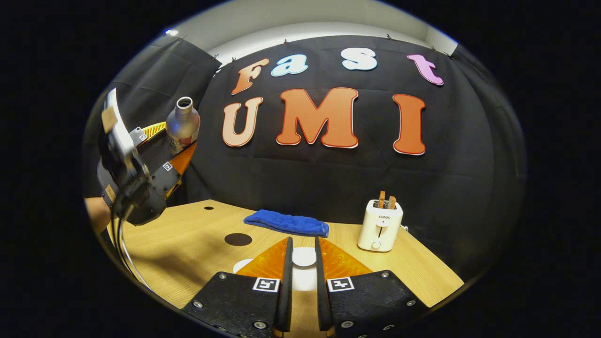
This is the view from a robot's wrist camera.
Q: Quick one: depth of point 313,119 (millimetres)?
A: Approximately 644 millimetres.
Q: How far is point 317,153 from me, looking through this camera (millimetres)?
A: Point 317,153 sits about 657 millimetres away.
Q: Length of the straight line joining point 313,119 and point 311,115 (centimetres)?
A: The distance is about 2.3 centimetres.
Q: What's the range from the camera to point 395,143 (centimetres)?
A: Point 395,143 sits about 52.1 centimetres away.
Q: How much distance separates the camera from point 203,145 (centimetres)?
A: 89.8 centimetres from the camera.
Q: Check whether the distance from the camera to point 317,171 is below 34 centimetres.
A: No.
